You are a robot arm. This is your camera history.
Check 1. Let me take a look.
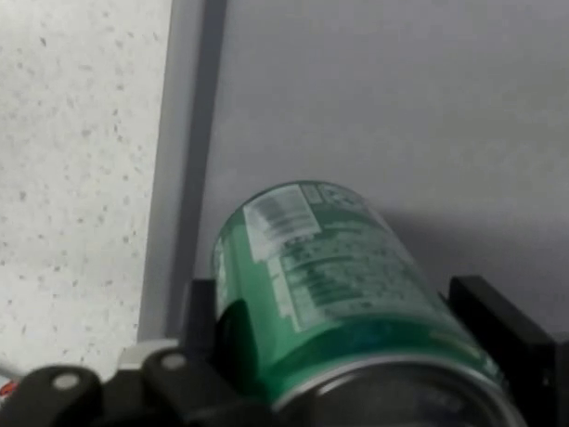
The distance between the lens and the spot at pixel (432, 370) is 12.5cm.
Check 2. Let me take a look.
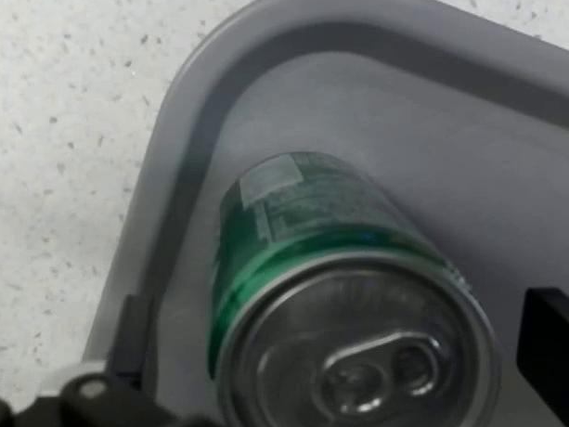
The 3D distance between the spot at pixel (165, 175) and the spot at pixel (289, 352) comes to 8.9cm.
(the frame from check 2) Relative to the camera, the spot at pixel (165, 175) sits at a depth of 20.8cm.
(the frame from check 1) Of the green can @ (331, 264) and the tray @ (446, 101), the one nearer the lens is the green can.
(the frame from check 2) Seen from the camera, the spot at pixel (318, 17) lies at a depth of 20.0cm.
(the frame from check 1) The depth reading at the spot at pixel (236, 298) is 15.6cm.
